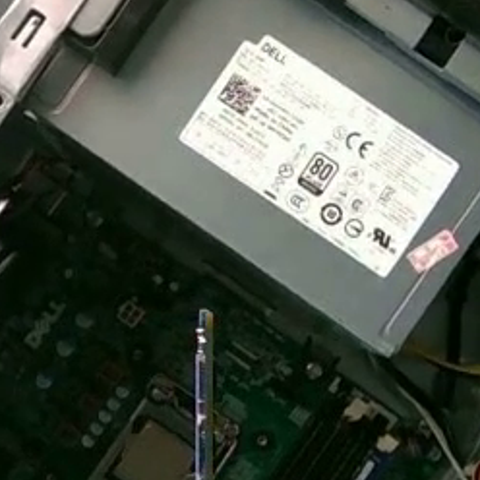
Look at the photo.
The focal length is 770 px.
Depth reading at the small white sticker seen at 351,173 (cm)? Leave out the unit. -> 23.7
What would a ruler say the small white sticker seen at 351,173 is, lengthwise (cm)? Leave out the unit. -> 7.7
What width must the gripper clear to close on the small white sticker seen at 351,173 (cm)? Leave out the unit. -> 4.2
